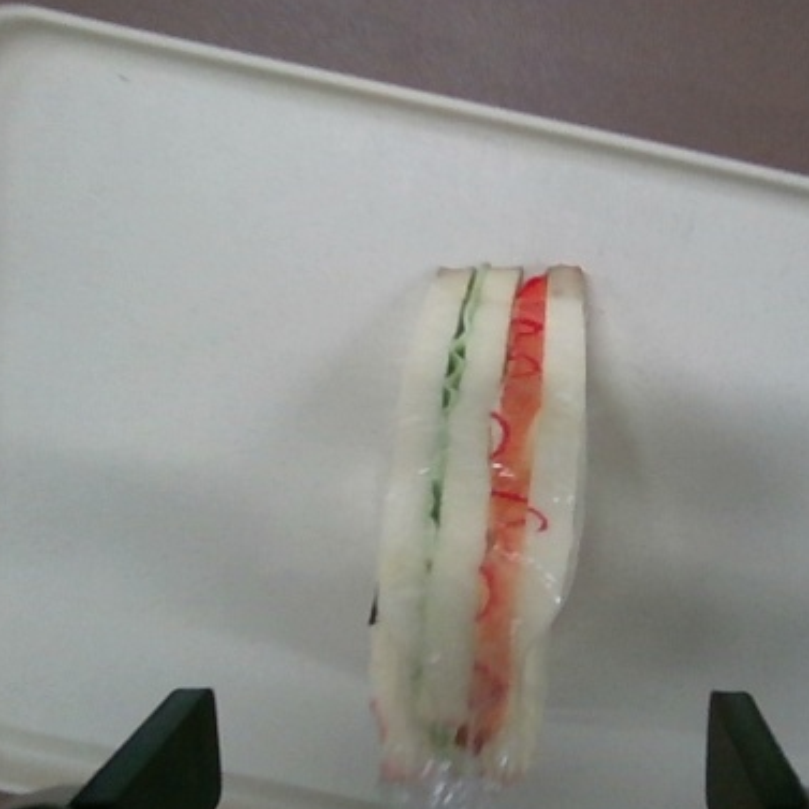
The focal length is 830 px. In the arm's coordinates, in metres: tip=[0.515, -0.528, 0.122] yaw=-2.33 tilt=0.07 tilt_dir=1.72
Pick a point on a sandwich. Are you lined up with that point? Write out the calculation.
Sandwich: pixel (479, 565)
Going straight down, the gripper lands at: (483, 637)
Offset right in the picture ~ -0.002 m
Offset up in the picture ~ 0.012 m
Picture right, in the arm's axes = (cos(yaw), sin(yaw)) = (cos(-2.33), sin(-2.33)) = (-0.688, -0.725)
Picture up, in the arm's axes = (-sin(yaw), cos(yaw)) = (0.725, -0.688)
Move = offset right * picture right + offset up * picture up = -0.002 * (-0.688, -0.725) + 0.012 * (0.725, -0.688) = (0.010, -0.007) m
New position = tip + move = (0.515, -0.528) + (0.010, -0.007) = (0.525, -0.535) m
Distance to move = sqrt(0.010**2 + (-0.007)**2) = 0.012 m
Lined up (within 0.02 m)? 0.012 < 0.02, so yes
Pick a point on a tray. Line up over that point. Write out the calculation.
Tray: pixel (119, 297)
Going straight down, the gripper lands at: (483, 637)
Offset right in the picture ~ -0.125 m
Offset up in the picture ~ 0.074 m
Picture right, in the arm's axes = (cos(yaw), sin(yaw)) = (cos(-2.33), sin(-2.33)) = (-0.688, -0.725)
Picture up, in the arm's axes = (-sin(yaw), cos(yaw)) = (0.725, -0.688)
Move = offset right * picture right + offset up * picture up = -0.125 * (-0.688, -0.725) + 0.074 * (0.725, -0.688) = (0.140, 0.040) m
New position = tip + move = (0.515, -0.528) + (0.140, 0.040) = (0.655, -0.488) m
Distance to move = sqrt(0.140**2 + 0.040**2) = 0.146 m
Lined up before moving (within 0.02 m)? 0.146 >= 0.02, so no
